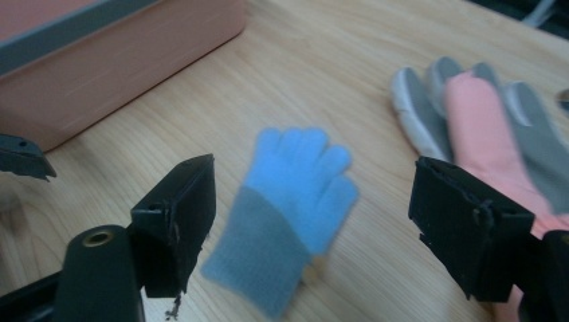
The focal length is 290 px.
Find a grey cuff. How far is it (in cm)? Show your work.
Location: (259, 258)
Opposite edges: (240, 293), (280, 214)
Size in the image = sqrt((280 - 240)**2 + (293 - 214)**2) = 89 px
Actual size ~ 5.3 cm
Distance = focal length * actual size / size in the image = 290 * 5.3 / 89 = 17.3 cm
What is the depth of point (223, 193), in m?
0.214
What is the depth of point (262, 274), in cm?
17.5
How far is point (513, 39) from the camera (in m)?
0.305
